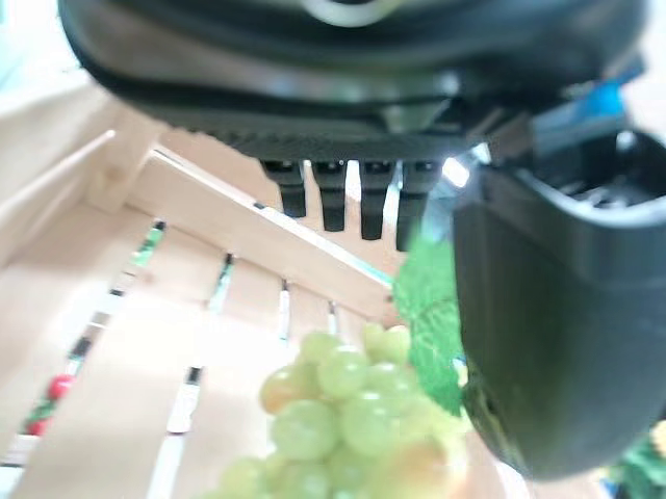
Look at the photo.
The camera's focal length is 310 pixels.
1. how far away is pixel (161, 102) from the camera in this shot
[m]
Somewhere near 0.054 metres.
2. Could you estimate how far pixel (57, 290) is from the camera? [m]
It's about 0.197 metres away.
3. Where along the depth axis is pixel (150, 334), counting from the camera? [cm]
The camera is 21.9 centimetres from pixel (150, 334).
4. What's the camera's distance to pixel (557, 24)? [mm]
Pixel (557, 24) sits about 45 millimetres away.
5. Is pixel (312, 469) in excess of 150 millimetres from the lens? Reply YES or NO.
NO.
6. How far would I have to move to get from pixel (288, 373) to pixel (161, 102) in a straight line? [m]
Somewhere around 0.112 metres.
